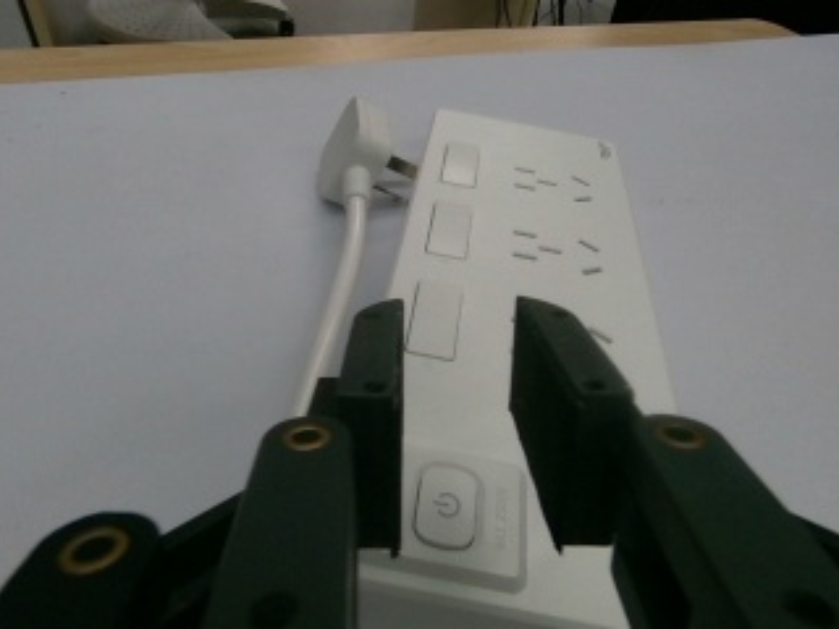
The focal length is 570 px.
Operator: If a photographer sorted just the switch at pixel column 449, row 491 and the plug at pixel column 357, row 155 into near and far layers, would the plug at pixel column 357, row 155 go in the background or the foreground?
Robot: The background
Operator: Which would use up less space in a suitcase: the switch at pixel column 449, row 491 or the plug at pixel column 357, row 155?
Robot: The switch
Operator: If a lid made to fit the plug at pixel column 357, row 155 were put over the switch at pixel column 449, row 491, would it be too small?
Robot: No
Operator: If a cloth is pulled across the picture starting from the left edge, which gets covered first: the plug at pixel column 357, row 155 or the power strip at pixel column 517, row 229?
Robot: The plug
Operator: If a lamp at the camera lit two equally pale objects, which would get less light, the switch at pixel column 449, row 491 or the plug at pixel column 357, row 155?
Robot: The plug
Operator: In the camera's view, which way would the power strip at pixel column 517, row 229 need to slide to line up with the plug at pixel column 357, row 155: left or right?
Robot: Left
